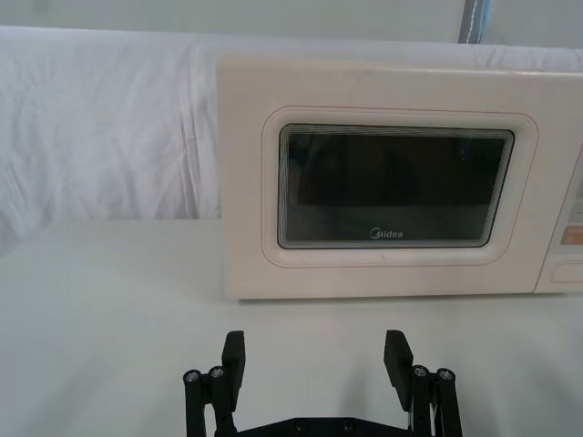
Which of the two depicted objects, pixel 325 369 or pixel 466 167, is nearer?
pixel 325 369

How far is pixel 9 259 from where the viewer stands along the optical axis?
501mm

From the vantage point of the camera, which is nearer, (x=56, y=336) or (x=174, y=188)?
(x=56, y=336)

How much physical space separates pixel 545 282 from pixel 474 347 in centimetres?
14.0

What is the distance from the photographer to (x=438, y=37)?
2.732 ft

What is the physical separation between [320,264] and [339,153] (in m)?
0.115

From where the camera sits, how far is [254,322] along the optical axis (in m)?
0.377

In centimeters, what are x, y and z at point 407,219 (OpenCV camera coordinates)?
(11.5, 0.0, 36.6)

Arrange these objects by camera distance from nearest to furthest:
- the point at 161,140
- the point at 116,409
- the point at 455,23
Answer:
1. the point at 116,409
2. the point at 161,140
3. the point at 455,23

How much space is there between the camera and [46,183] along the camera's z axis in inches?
25.93

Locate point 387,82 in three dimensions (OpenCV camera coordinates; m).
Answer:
(0.080, -0.117, 0.307)

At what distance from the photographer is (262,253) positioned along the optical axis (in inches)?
14.21

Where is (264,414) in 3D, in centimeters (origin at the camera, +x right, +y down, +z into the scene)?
(-2.3, 15.1, 27.7)

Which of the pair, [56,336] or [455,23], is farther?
[455,23]

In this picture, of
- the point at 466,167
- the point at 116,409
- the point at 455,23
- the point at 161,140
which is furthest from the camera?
the point at 455,23

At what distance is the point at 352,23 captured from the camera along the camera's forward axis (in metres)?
0.815

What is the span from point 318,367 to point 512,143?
0.279 m

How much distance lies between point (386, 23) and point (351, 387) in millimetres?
802

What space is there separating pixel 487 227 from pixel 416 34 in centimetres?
63.3

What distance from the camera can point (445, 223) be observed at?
14.61 inches

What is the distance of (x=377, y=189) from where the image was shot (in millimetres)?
350

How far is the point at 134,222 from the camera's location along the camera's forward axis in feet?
2.054

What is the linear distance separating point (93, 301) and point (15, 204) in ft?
1.332
